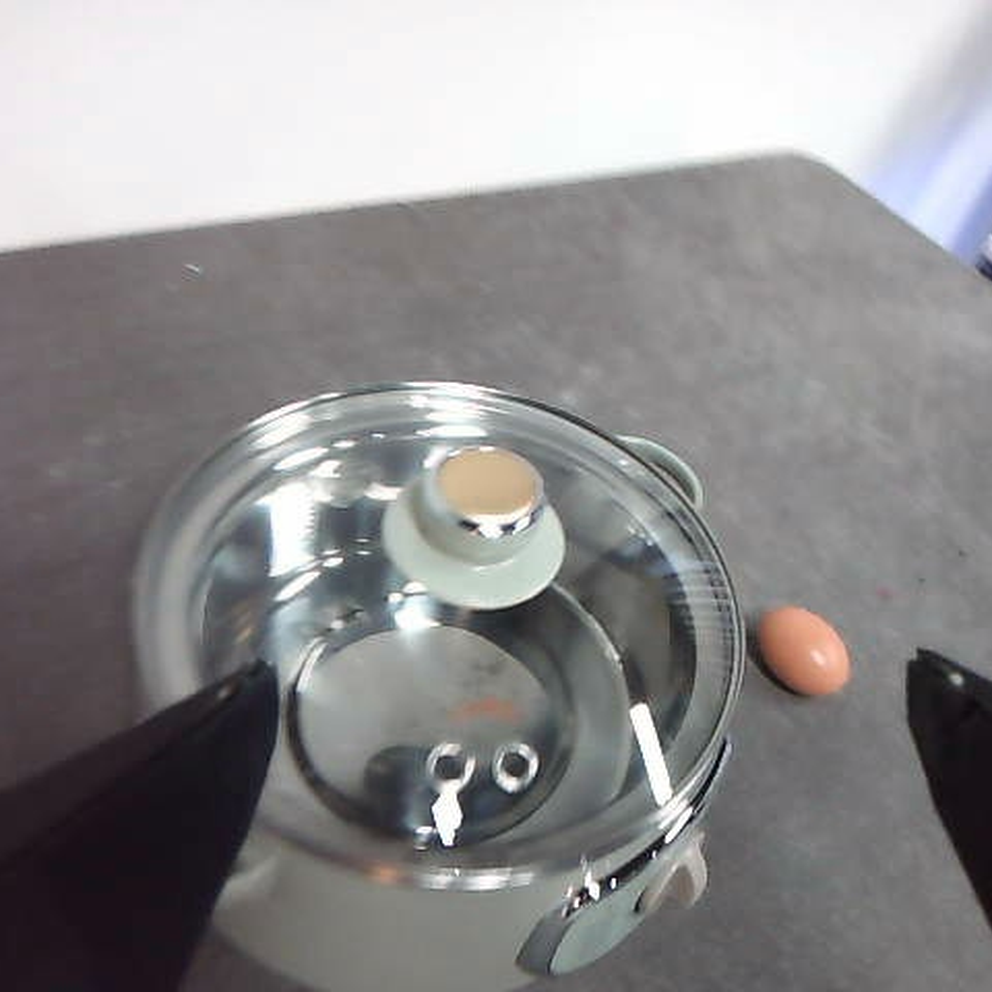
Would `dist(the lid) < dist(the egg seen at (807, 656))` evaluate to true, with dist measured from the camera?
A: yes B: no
A
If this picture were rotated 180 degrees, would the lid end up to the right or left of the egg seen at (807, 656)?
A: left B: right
B
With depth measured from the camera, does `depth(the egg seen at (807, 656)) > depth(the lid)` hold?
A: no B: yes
B
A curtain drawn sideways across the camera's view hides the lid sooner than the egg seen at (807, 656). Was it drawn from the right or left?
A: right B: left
B
